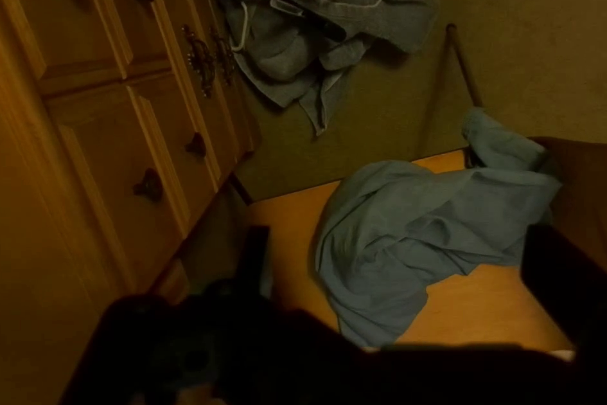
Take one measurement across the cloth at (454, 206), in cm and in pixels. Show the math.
True size ≈ 34.5 cm
Opposite edges: (324, 287), (544, 151)
Size in the image = √((544 − 324)² + (287 − 151)²) = 259 px
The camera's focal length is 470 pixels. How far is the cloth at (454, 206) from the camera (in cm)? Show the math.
Distance = focal length × true size / size in the image = 470 × 34.5 / 259 = 62.6 cm
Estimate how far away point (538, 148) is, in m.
0.601
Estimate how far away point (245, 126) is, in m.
0.883
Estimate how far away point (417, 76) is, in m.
1.016
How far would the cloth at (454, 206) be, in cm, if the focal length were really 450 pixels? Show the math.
Distance = focal length × true size / size in the image = 450 × 34.5 / 259 = 59.9 cm
